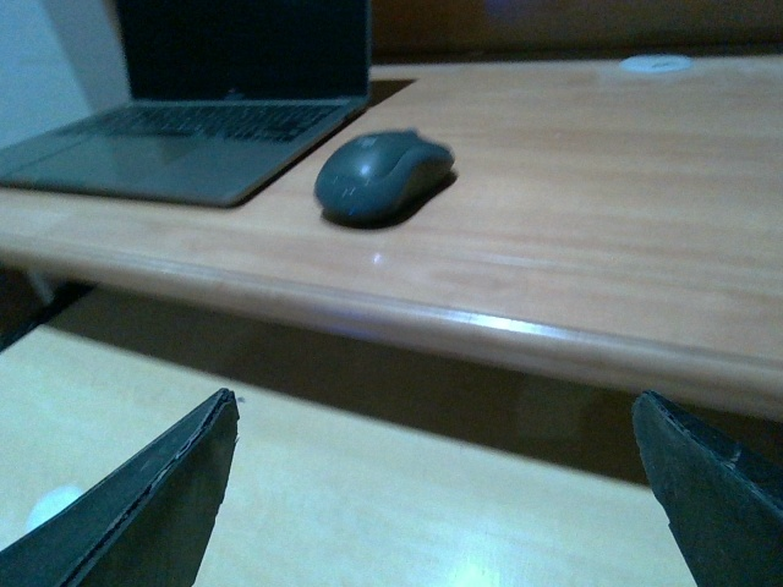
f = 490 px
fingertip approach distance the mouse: 20 centimeters.
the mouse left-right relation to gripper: Left.
